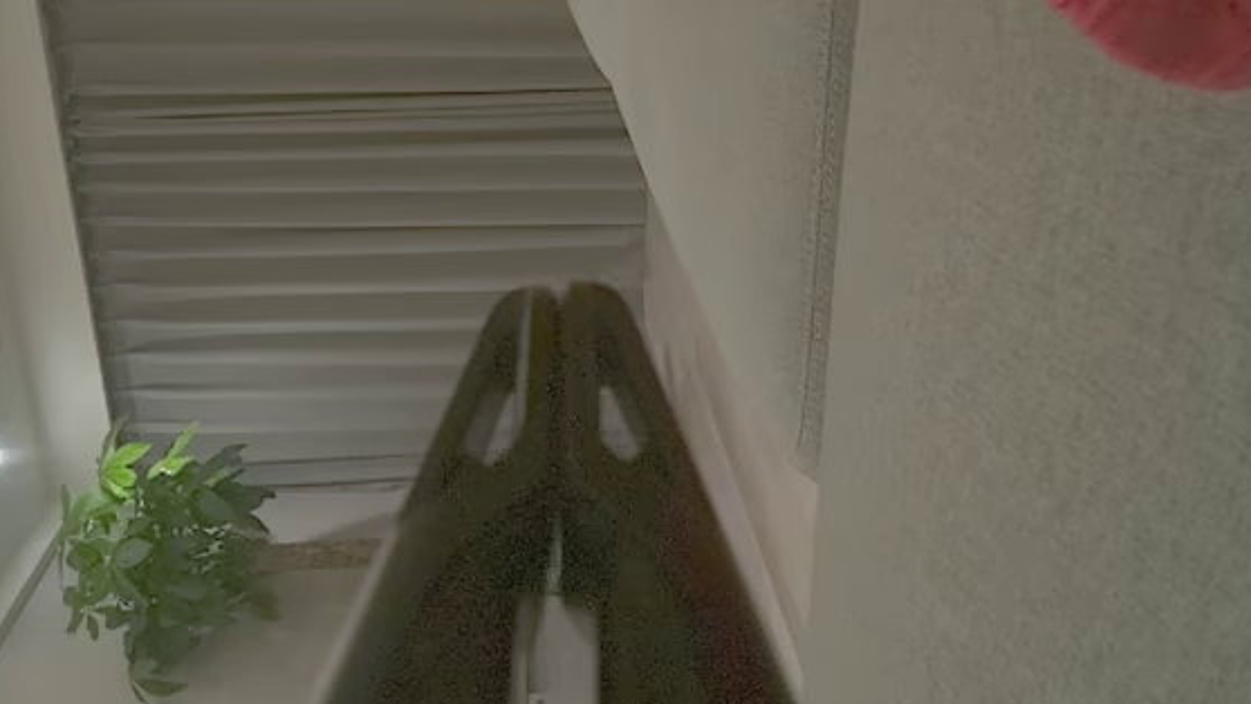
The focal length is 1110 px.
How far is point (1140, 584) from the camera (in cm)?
20.6
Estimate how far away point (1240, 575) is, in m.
0.179
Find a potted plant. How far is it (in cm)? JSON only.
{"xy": [162, 559], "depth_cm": 339.6}
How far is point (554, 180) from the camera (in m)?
3.901
